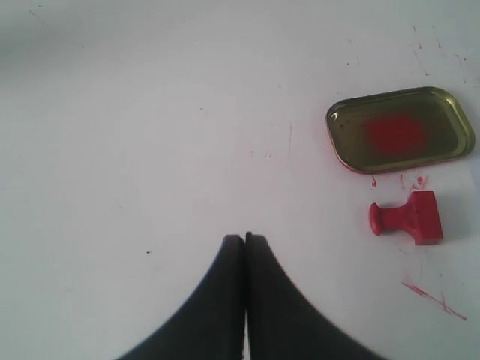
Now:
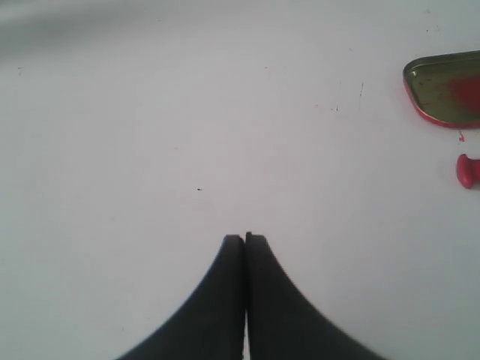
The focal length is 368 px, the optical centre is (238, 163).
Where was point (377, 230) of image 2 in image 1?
[305, 282]
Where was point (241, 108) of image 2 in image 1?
[181, 158]
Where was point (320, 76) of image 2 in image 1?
[253, 117]
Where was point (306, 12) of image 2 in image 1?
[237, 39]
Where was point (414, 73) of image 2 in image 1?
[336, 114]
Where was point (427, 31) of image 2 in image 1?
[348, 63]
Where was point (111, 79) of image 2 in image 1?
[43, 126]
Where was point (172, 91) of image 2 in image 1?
[111, 140]
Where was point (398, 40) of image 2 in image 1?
[323, 75]
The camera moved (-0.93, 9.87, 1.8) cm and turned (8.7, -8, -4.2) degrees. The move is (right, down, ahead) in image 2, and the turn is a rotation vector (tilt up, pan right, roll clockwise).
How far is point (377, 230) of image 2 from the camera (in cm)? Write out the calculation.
Same point in image 1: (305, 282)
Lens distortion: small
Without the rotation = (305, 282) rotated by (-8.7, 8, 4.2) degrees = (354, 360)
Parallax in y = 360 - 230 = 130 px
Pixels from centre = 360 - 163 = 197 px
Depth = (focal length * move down - pixels from centre * move ahead) / parallax = (368 * 9.87 - 197 * 1.8) / 130 = (3632.16 - 354.6) / 130 = 3277.56 / 130 = 25.2 cm
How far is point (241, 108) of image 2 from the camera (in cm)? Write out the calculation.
Same point in image 1: (181, 158)
Lens distortion: small
Without the rotation = (181, 158) rotated by (-8.7, 8, 4.2) degrees = (231, 212)
Parallax in y = 212 - 108 = 104 px
Pixels from centre = 212 - 163 = 49 px
Depth = (focal length * move down - pixels from centre * move ahead) / parallax = (368 * 9.87 - 49 * 1.8) / 104 = (3632.16 - 88.2) / 104 = 3543.96 / 104 = 34.1 cm
